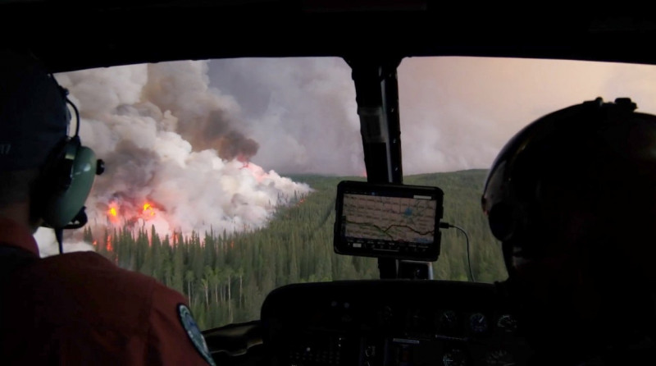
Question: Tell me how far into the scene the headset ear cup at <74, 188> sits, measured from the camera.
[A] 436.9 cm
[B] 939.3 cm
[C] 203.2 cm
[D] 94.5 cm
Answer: D

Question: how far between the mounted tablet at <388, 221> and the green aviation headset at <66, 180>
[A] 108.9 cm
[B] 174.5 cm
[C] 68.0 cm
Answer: C

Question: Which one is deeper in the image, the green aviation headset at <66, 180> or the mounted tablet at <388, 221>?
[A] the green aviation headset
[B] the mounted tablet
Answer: B

